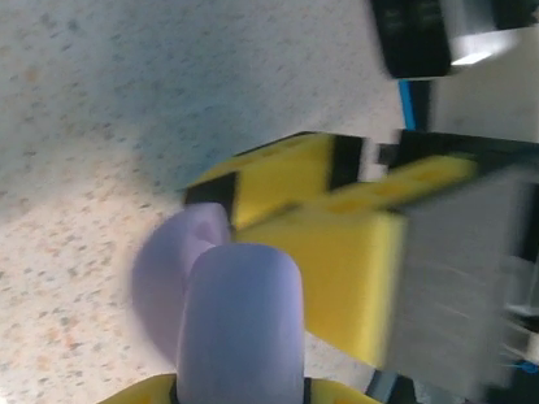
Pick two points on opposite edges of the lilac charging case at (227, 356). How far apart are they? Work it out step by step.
Real size ~ 2.0 cm
Endpoints: (177, 374), (304, 331)
Size in pixels = sqrt((304 - 177)**2 + (374 - 331)**2) = 134 px
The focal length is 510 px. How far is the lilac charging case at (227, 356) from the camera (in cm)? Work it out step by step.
Distance = focal length * real size / size in pixels = 510 * 2.0 / 134 = 7.6 cm
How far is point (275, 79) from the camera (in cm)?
28.9
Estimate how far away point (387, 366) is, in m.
0.115
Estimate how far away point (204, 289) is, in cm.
7.8
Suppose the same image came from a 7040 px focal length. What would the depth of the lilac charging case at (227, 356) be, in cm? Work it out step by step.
Distance = focal length * real size / size in pixels = 7040 * 2.0 / 134 = 105.1 cm
